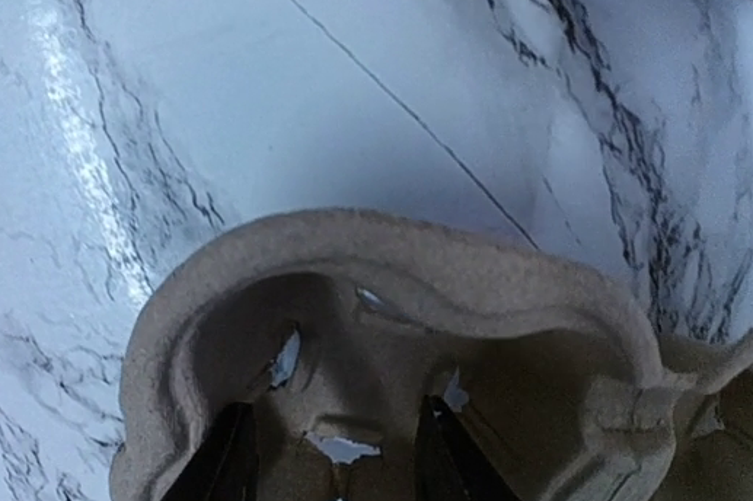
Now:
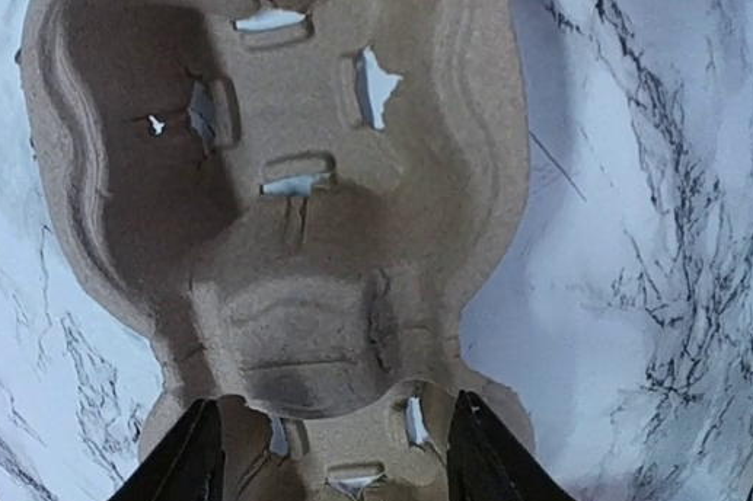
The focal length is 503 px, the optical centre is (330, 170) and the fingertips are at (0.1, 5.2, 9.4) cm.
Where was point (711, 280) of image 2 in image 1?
[687, 332]
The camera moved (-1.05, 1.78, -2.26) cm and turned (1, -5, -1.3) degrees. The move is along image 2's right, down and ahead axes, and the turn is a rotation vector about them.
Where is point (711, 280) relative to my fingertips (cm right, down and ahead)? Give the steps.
Same point in image 1: (687, 332)
Lens distortion: too large to triangulate
Depth by eye ≈ 13.7 cm
Right of the camera ≈ 13.3 cm
Down from the camera ≈ 3.8 cm
From the fingertips = (right, down, depth) - fingertips = (13.3, 3.8, 13.7) - (0.1, 5.2, 9.4) = (13.2, -1.4, 4.3) cm
Is that point where the fingertips would close? no
